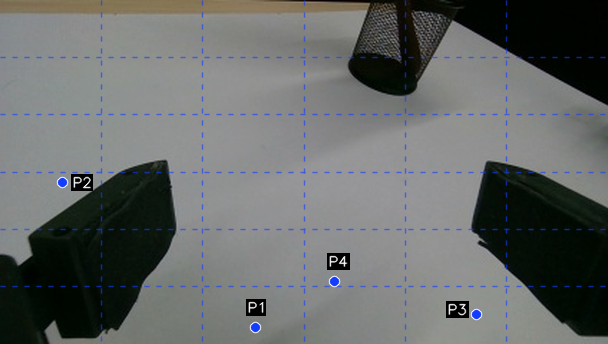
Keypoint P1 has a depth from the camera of 14.4 cm.
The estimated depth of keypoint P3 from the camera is 17.7 cm.
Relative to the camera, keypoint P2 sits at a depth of 17.1 cm.
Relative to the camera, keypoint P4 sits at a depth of 17.0 cm.
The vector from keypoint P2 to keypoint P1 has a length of 13.2 cm.
